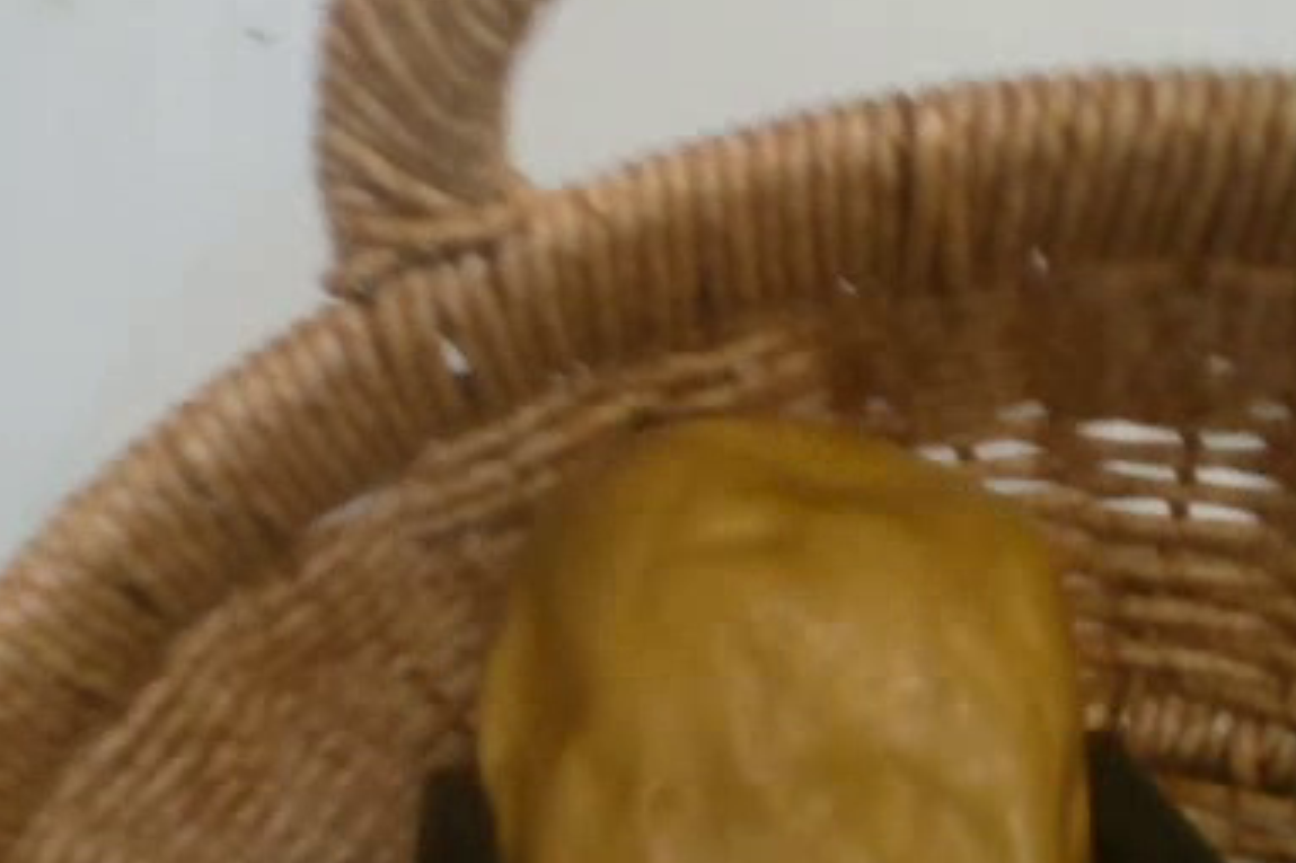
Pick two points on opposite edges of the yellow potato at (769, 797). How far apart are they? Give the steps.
Real size ≈ 4.8 cm
Endpoints: (491, 812), (1089, 781)
Size in the image = √((1089 - 491)² + (812 - 781)²) = 599 px
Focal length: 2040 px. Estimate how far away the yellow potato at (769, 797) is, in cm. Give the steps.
Depth = focal length · real size / size in the image = 2040 · 4.8 / 599 = 16.3 cm
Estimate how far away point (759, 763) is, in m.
0.159
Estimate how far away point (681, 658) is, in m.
0.164
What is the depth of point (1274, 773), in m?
0.222
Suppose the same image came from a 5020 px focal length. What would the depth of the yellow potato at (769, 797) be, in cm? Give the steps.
Depth = focal length · real size / size in the image = 5020 · 4.8 / 599 = 40.2 cm
